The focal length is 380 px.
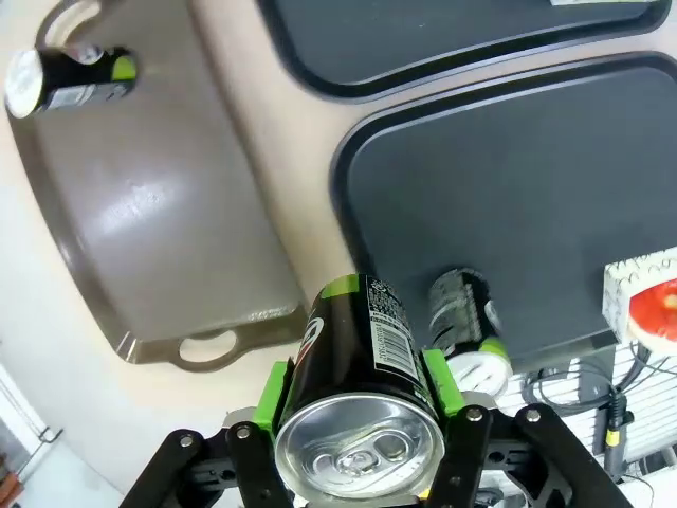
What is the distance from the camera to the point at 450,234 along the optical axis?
30.6 cm

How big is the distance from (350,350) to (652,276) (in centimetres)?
29.1

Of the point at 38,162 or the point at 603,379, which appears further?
the point at 603,379

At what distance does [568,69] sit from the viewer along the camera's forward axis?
226 mm

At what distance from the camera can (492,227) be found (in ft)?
0.97

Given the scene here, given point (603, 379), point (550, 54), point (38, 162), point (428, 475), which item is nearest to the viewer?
point (428, 475)

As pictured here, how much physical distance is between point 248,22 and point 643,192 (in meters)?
0.36

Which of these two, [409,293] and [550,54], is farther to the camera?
[409,293]

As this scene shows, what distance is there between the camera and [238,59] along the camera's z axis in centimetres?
26.7

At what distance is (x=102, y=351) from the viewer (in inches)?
18.55

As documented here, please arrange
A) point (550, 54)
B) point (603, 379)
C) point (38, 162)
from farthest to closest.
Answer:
point (603, 379), point (38, 162), point (550, 54)

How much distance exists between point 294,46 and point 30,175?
343 millimetres

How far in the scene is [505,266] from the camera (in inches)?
12.22

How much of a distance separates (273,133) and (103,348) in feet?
1.32

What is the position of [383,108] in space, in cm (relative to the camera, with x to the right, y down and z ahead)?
(2.8, -12.5, 27.0)

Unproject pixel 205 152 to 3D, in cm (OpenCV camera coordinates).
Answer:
(-12.2, -10.5, 30.6)

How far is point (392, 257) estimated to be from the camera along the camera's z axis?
32.4cm

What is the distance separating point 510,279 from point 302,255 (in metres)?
0.19

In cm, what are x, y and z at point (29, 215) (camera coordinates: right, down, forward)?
(-42.2, -7.7, 38.1)

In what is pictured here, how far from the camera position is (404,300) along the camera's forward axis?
1.122 feet

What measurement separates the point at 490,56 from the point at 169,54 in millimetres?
262

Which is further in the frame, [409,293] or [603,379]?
[603,379]

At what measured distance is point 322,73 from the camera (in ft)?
0.86
